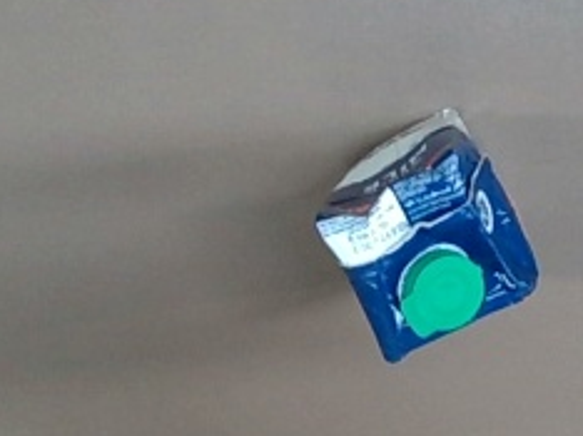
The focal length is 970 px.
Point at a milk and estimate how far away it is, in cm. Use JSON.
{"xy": [434, 270], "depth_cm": 37.0}
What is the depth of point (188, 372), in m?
0.589
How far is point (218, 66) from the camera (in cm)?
54.9
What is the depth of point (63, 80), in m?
0.550
